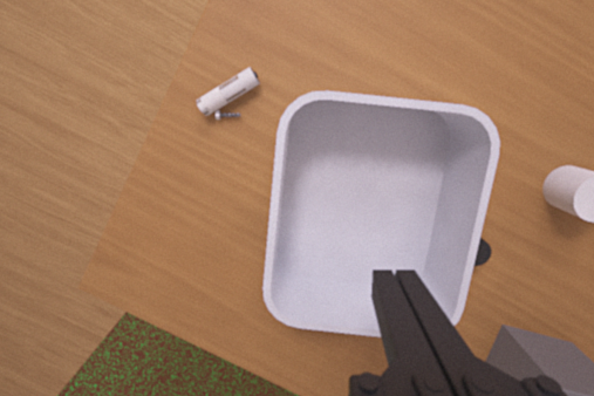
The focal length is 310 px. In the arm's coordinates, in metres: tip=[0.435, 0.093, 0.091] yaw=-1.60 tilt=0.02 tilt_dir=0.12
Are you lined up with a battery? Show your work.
Battery: pixel (227, 91)
Spot straight below the gripper: (346, 185)
Error right in the image ≈ -0.093 m
Error up in the image ≈ 0.076 m
Image right, in the arm's axes = (cos(yaw), sin(yaw)) = (cos(-1.60), sin(-1.60)) = (-0.029, -1.000)
Image up, in the arm's axes = (-sin(yaw), cos(yaw)) = (1.000, -0.029)
Move = error right · image right + error up · image up = -0.093 · (-0.029, -1.000) + 0.076 · (1.000, -0.029) = (0.079, 0.091) m
Target = tip + move = (0.435, 0.093) + (0.079, 0.091) = (0.514, 0.184) m
Distance to move = √(0.079² + 0.091²) = 0.121 m
Lined up (within 0.02 m)? 0.121 ≥ 0.02, so no
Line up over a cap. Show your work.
Cap: pixel (584, 192)
Spot straight below the gripper: (346, 185)
Error right in the image ≈ 0.169 m
Error up in the image ≈ 0.004 m
Image right, in the arm's axes = (cos(yaw), sin(yaw)) = (cos(-1.60), sin(-1.60)) = (-0.029, -1.000)
Image up, in the arm's axes = (-sin(yaw), cos(yaw)) = (1.000, -0.029)
Move = error right · image right + error up · image up = 0.169 · (-0.029, -1.000) + 0.004 · (1.000, -0.029) = (-0.001, -0.169) m
Target = tip + move = (0.435, 0.093) + (-0.001, -0.169) = (0.434, -0.076) m
Distance to move = √((-0.001)² + (-0.169)²) = 0.169 m
Lined up before moving (within 0.02 m)? 0.169 ≥ 0.02, so no
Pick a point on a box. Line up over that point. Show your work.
Box: pixel (568, 370)
Spot straight below the gripper: (346, 185)
Error right in the image ≈ 0.171 m
Error up in the image ≈ -0.137 m
Image right, in the arm's axes = (cos(yaw), sin(yaw)) = (cos(-1.60), sin(-1.60)) = (-0.029, -1.000)
Image up, in the arm's axes = (-sin(yaw), cos(yaw)) = (1.000, -0.029)
Move = error right · image right + error up · image up = 0.171 · (-0.029, -1.000) + (-0.137) · (1.000, -0.029) = (-0.142, -0.167) m
Target = tip + move = (0.435, 0.093) + (-0.142, -0.167) = (0.293, -0.074) m
Distance to move = √((-0.142)² + (-0.167)²) = 0.219 m
Lined up before moving (within 0.02 m)? 0.219 ≥ 0.02, so no
